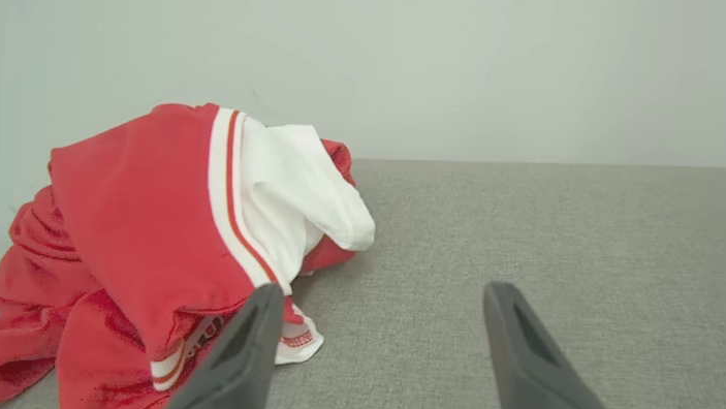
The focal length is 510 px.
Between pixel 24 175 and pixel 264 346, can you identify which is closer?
pixel 264 346

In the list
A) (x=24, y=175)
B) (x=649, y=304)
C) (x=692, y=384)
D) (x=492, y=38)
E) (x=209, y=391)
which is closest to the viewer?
(x=209, y=391)

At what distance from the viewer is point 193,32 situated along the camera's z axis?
2.167 ft

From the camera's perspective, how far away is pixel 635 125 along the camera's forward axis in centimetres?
59.7

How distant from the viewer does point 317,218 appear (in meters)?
0.272

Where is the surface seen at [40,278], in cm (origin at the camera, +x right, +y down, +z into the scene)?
(-18.4, 4.2, 28.3)

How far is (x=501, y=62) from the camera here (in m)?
0.602

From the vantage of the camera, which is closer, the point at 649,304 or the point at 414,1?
the point at 649,304

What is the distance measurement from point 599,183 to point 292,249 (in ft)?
0.889

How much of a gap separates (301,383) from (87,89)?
64.5 cm

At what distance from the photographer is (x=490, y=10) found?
58.6cm

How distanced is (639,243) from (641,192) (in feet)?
0.299

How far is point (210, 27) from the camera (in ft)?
2.148

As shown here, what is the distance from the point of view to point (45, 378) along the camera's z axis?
0.261m

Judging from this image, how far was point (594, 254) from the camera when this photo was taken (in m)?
0.302

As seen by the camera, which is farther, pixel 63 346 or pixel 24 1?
pixel 24 1

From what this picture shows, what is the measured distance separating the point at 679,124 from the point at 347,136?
1.310ft

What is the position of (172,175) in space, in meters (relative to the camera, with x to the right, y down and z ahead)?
(-0.108, -0.016, 0.292)

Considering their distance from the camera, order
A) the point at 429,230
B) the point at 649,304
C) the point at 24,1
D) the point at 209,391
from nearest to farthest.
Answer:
the point at 209,391, the point at 649,304, the point at 429,230, the point at 24,1

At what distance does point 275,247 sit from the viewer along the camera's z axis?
26.6 cm

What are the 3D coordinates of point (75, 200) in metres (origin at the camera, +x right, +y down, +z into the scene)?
(-0.155, -0.002, 0.275)

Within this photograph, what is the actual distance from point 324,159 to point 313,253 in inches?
2.73

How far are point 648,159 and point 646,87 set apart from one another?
86mm
